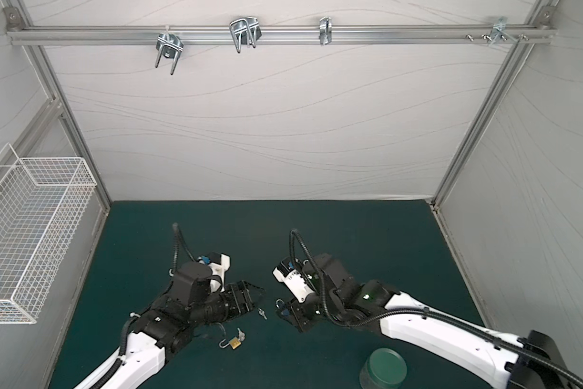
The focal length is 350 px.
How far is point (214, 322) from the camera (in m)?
0.679
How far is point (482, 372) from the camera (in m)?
0.468
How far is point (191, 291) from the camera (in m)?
0.598
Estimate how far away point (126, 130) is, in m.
1.042
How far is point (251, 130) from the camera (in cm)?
104.6
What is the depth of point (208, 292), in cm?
63.5
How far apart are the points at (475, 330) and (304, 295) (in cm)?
31.4
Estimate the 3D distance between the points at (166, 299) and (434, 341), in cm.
43.5
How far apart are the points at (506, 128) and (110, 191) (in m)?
1.244
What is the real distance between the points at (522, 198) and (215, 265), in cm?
79.4
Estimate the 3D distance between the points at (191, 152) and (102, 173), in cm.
31.8
